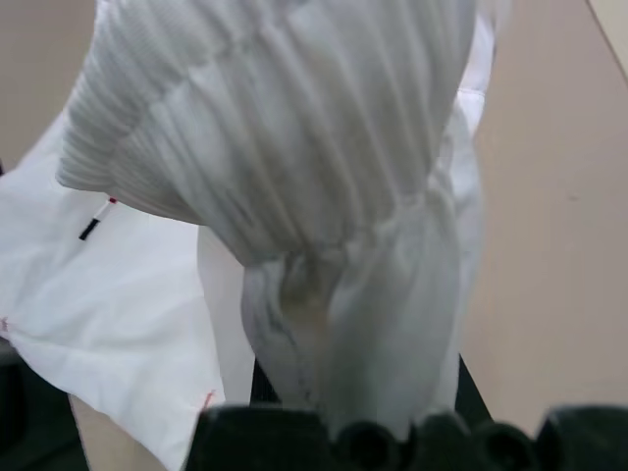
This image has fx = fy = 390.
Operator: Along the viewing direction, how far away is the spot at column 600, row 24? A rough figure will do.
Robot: 11 in
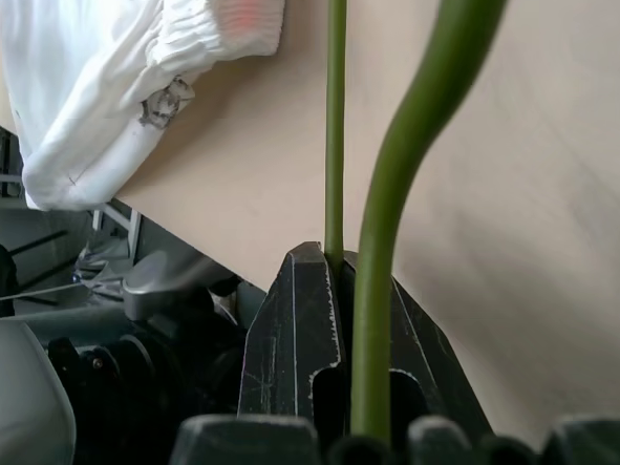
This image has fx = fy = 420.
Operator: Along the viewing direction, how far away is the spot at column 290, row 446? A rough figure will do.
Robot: 2 in
